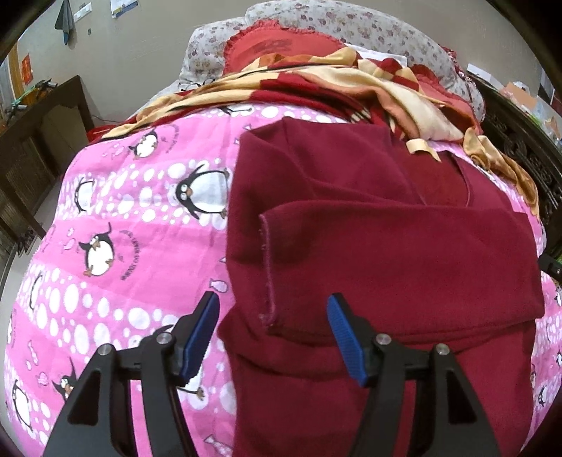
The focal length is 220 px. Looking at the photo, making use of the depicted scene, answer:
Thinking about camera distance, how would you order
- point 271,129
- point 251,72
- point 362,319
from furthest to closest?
point 251,72, point 271,129, point 362,319

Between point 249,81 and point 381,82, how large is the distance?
0.170m

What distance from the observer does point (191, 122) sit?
205mm

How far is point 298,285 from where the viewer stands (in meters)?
0.128

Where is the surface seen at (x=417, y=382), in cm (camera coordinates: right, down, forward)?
(6.0, 5.8, 5.8)

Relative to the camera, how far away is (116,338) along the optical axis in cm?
12.0

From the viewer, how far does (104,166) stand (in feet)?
0.655

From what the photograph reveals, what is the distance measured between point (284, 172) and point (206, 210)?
7.9 cm

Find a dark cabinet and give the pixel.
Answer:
(42, 133)

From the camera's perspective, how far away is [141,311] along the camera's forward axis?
13.5 cm

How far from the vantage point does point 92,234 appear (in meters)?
0.158

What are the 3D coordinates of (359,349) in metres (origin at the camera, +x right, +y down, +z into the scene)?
(0.033, 0.041, 0.069)

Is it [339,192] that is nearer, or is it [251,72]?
[339,192]

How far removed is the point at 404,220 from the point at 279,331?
0.402 ft

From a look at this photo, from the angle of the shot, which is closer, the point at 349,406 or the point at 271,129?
the point at 349,406

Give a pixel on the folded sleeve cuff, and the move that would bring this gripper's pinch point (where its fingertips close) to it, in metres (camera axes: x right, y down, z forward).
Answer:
(268,281), offset (-0.002, -0.010, -0.004)

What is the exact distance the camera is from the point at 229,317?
0.127m

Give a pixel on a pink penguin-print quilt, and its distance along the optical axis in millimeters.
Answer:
(123,246), 158 millimeters

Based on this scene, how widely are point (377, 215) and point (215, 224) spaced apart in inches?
5.00

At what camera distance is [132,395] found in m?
0.101
